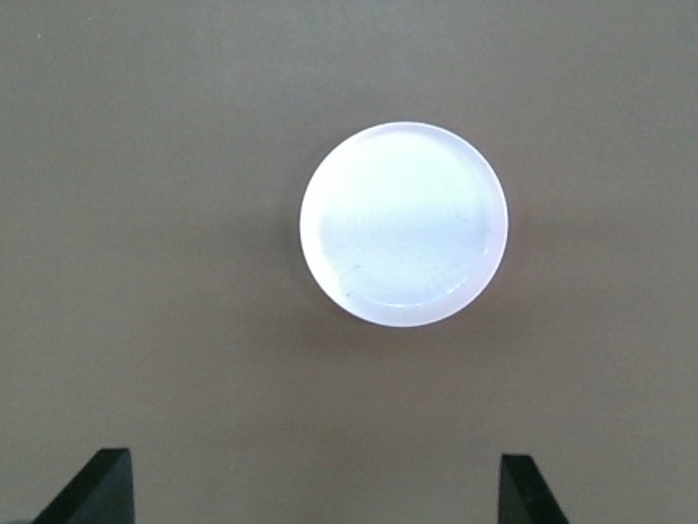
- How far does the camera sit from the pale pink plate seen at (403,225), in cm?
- 56.6 cm.
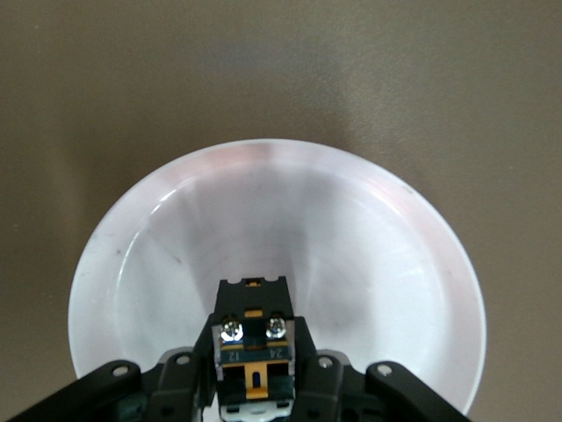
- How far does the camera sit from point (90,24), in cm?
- 14.2 cm.
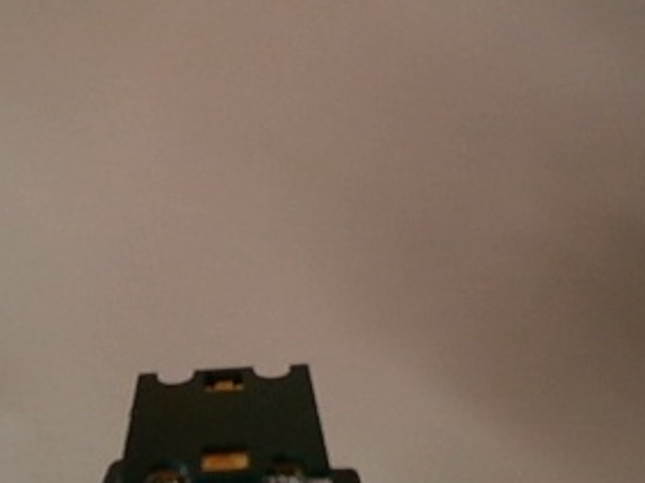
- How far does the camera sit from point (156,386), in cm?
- 15.3 cm.
